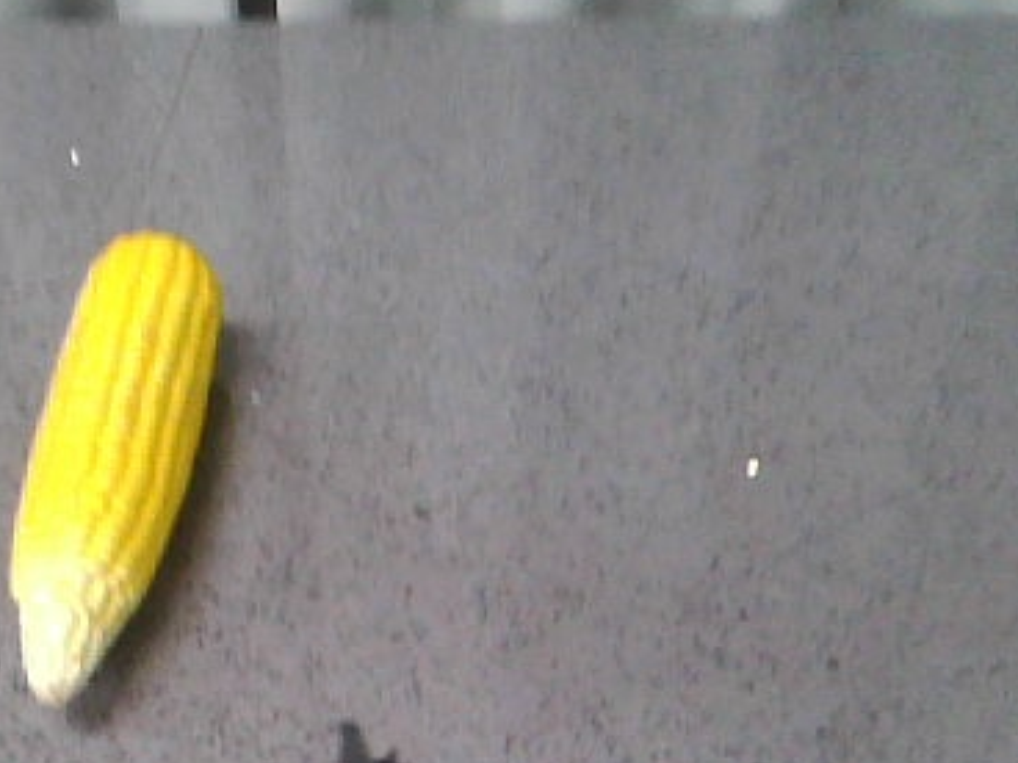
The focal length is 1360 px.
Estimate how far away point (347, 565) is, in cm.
40.8
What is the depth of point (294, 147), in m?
0.589
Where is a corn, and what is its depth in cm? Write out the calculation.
Location: (117, 438)
Edge pixels: (31, 446), (185, 491)
Apparent size = √((185 - 31)² + (491 - 446)²) = 160 px
Physical size ≈ 4.6 cm
Distance from the camera = focal length · physical size / apparent size = 1360 · 4.6 / 160 = 39.1 cm
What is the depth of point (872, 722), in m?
0.359
